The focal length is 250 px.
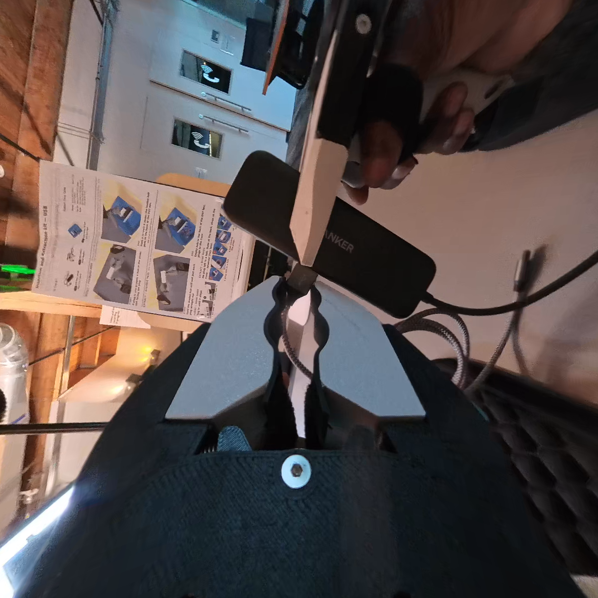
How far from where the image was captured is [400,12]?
3.94 inches

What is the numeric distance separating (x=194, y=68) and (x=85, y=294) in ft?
17.91

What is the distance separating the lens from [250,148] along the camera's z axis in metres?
4.60

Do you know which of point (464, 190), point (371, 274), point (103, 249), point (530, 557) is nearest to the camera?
point (530, 557)

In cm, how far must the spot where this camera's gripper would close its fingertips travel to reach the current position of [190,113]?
548.9

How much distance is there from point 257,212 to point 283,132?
5588mm

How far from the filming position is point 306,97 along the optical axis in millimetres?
3873

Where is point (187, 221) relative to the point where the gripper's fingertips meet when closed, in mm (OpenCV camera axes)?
(-243, -160, 406)

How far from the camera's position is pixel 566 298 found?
0.16 meters

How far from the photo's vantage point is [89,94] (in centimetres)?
373.0

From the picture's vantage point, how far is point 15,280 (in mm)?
2692

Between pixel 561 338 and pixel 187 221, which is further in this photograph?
pixel 187 221

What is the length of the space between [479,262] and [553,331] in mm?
75

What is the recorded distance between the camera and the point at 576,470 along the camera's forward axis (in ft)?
0.42

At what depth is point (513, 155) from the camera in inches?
7.94

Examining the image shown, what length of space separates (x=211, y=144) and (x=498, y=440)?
5.34 metres

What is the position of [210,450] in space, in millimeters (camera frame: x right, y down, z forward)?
(-21, 37, 61)

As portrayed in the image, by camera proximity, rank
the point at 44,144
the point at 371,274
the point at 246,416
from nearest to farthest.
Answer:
1. the point at 246,416
2. the point at 371,274
3. the point at 44,144

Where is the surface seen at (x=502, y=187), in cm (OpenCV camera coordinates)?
(16.8, -9.2, 20.7)

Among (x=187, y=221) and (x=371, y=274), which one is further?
(x=187, y=221)

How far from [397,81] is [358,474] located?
0.454 feet

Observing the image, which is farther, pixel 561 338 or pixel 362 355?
pixel 561 338

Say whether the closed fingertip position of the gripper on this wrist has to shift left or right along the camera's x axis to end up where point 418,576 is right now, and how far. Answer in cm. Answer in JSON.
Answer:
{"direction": "right", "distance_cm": 1.9}

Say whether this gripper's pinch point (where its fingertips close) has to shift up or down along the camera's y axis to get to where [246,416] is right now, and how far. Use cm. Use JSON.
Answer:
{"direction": "down", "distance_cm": 4.1}

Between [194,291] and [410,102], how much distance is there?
0.54 m

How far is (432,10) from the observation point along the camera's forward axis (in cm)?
9.7

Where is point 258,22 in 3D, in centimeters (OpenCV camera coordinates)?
(-38.9, -266.9, 242.2)
